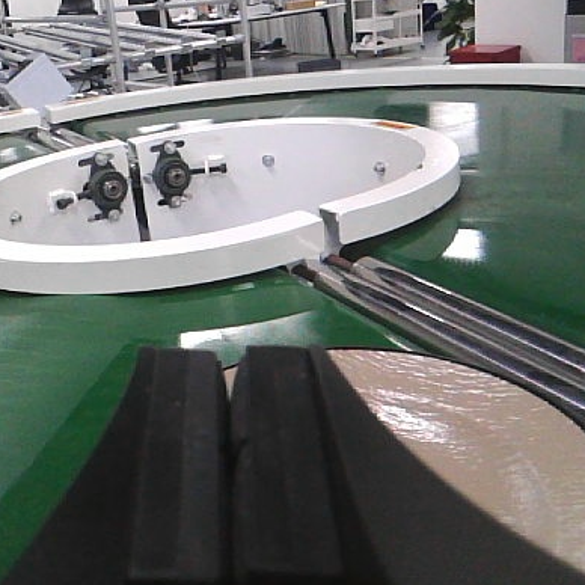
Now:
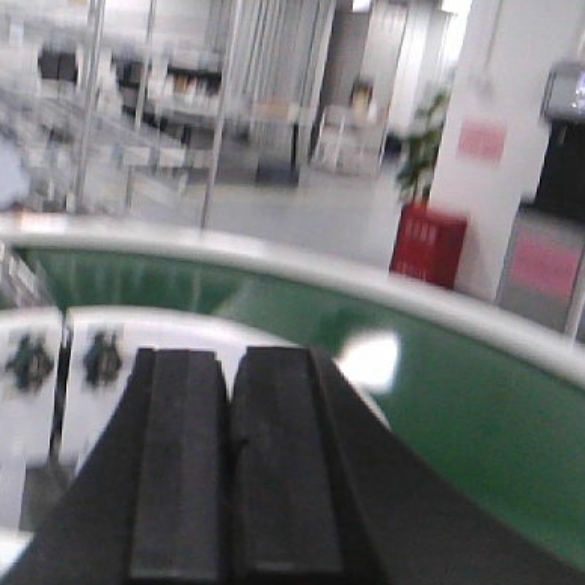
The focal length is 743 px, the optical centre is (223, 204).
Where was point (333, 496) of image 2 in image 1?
on the gripper
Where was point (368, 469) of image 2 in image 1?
on the gripper
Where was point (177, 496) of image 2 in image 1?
on the gripper
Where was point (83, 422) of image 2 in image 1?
[169, 236]
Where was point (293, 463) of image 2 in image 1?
on the gripper
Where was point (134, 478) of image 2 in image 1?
on the gripper
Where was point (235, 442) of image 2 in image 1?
on the gripper
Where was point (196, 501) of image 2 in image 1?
on the gripper
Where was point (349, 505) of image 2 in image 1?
on the gripper
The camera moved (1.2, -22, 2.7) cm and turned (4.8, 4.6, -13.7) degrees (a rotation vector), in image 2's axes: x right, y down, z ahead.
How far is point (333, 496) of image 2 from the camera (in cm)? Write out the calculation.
Same point in image 1: it moves with the camera, so can't triangulate
Depth by eye ≈ 8.8 cm
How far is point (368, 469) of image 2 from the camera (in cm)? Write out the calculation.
Same point in image 1: it moves with the camera, so can't triangulate
Depth by eye ≈ 8.8 cm
